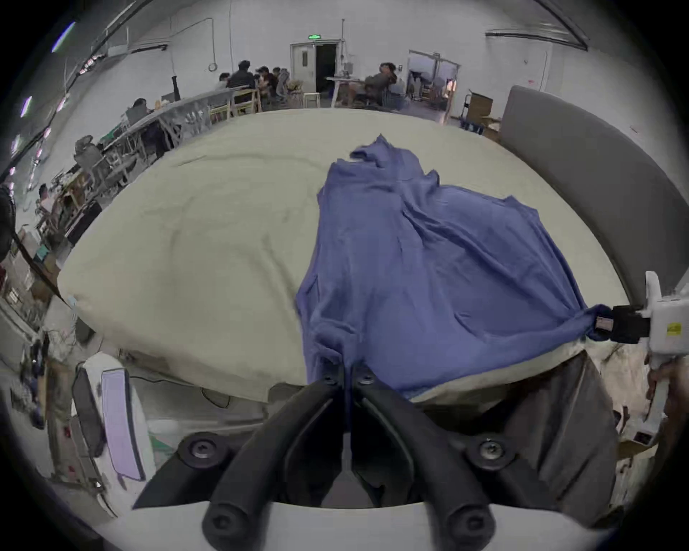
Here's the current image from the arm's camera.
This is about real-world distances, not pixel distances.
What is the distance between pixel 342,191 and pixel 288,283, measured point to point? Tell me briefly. From pixel 342,191 to pixel 288,283 it is 18.5 cm.
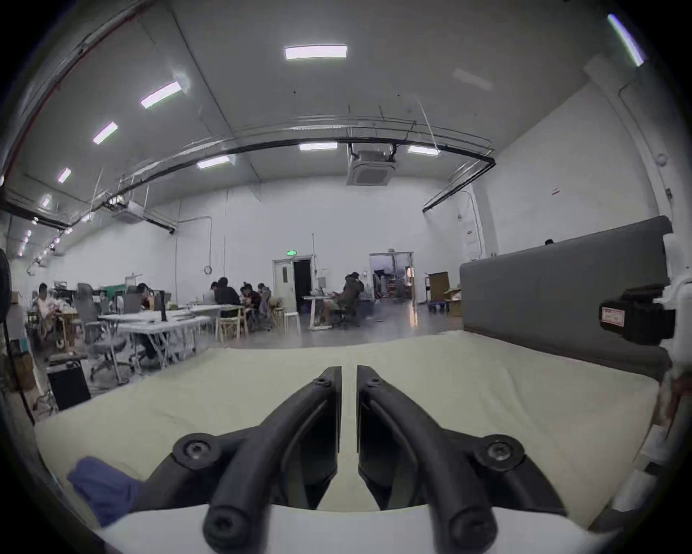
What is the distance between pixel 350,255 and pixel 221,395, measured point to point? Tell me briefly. From pixel 350,255 to pixel 221,395 it is 688.1 cm.
